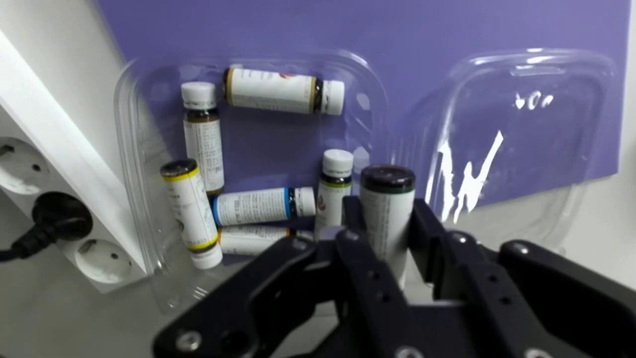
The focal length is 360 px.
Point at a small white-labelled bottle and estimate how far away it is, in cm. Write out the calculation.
Pixel: (279, 204)
Opposite edges: (262, 190), (265, 221)
Span in pixels = sqrt((265 - 262)**2 + (221 - 190)**2) = 31 px
Actual span ~ 2.4 cm
Distance = focal length * actual span / span in pixels = 360 * 2.4 / 31 = 27.9 cm
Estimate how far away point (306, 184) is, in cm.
28.2
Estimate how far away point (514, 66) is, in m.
0.25
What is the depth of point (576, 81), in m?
0.25
